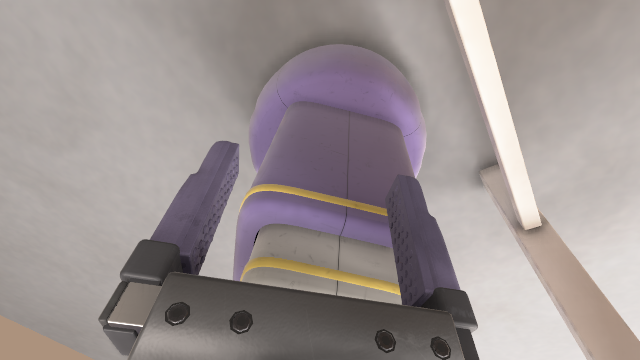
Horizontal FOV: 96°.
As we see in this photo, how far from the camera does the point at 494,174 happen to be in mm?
828

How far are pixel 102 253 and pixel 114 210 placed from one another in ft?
1.081

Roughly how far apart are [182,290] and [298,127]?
44.2 cm

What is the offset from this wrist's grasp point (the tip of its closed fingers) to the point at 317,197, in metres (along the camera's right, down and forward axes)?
(-0.002, 0.025, 0.223)

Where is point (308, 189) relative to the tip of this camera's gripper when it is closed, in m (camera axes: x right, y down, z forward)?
(-0.013, 0.015, 0.234)

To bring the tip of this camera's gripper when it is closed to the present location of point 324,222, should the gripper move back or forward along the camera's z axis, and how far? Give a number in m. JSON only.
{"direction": "forward", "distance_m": 0.211}

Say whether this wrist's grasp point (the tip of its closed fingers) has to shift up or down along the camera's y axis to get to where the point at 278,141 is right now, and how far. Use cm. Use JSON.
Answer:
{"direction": "up", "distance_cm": 5.7}

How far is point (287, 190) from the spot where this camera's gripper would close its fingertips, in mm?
225

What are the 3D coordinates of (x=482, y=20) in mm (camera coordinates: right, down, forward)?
(237, -233, 424)

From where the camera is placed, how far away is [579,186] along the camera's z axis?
2.866 feet

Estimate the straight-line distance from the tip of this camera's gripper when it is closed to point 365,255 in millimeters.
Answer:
235

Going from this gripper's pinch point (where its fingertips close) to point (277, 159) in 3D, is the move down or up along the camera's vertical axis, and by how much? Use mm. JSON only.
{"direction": "up", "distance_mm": 26}

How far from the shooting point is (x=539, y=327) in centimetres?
133.6

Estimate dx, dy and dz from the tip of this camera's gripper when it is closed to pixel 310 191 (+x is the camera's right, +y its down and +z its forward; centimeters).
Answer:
(-1.0, 1.7, 22.9)

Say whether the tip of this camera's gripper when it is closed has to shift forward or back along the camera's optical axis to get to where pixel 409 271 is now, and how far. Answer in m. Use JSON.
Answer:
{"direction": "back", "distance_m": 0.031}

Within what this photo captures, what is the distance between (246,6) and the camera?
67.0 centimetres

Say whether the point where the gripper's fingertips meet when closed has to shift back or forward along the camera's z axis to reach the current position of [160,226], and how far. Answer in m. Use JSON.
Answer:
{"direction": "back", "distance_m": 0.046}

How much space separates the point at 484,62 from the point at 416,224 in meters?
0.461

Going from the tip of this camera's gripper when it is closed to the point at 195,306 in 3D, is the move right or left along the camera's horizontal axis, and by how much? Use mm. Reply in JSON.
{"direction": "left", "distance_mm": 25}

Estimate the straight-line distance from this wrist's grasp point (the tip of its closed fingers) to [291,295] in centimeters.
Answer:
7.0
